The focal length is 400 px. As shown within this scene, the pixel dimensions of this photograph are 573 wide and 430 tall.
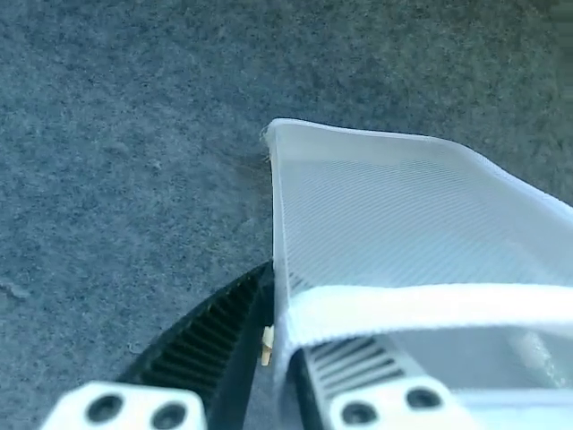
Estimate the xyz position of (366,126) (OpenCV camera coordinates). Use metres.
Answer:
(0.062, -0.068, 0.311)

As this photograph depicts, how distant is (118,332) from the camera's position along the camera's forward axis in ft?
0.965

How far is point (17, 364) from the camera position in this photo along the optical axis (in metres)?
0.290

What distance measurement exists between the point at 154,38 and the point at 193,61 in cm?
3.4

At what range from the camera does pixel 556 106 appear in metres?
0.318

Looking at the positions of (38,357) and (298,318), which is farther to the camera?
(38,357)

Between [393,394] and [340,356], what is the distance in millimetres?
19

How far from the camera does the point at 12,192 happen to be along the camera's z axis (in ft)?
0.981

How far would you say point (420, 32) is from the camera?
0.318m

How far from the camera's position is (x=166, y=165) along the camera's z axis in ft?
0.997

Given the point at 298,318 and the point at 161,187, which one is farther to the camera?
the point at 161,187

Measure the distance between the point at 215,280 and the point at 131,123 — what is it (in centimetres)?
13.4

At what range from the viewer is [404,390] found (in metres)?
0.073

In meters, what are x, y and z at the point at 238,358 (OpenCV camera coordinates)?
(-0.011, 0.033, 0.094)

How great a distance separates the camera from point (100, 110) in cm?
30.5

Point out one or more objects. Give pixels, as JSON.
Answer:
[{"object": "white mesh pouch", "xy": [403, 215]}]

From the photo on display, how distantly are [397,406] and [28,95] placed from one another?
1.114 feet
